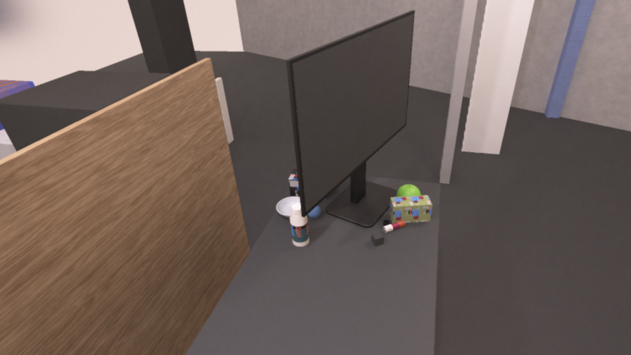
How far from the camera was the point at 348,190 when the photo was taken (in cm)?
125.0

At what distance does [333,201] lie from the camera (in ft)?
3.948

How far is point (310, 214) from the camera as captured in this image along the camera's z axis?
3.694 ft

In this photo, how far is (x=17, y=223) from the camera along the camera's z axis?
72.6 cm

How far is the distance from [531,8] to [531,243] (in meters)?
1.357

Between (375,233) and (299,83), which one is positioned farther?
(375,233)

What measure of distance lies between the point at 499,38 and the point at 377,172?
3.680 feet

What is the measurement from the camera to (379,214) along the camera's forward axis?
3.707 feet

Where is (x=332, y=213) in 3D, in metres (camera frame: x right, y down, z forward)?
(0.051, 0.112, 1.149)

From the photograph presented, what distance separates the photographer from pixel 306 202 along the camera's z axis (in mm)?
904

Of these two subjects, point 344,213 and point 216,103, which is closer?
point 344,213

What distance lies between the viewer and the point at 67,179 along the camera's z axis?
0.817m

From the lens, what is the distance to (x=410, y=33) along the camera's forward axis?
114.7 cm

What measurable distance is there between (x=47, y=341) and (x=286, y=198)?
692mm

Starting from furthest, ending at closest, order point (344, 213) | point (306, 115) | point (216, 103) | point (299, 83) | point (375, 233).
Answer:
point (216, 103)
point (344, 213)
point (375, 233)
point (306, 115)
point (299, 83)

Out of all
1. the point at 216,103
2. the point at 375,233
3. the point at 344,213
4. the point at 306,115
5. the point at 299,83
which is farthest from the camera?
the point at 216,103

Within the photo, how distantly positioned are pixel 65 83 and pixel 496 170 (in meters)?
2.554

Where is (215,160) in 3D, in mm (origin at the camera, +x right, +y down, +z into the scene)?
(-374, -62, 1385)

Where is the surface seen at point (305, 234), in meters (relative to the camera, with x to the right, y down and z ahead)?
(-0.028, 0.159, 1.028)

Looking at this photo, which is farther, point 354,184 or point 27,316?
point 354,184

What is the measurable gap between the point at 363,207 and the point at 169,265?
0.648 metres

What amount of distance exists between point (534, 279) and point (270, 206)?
1.441 m

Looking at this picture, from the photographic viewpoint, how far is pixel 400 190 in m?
1.149
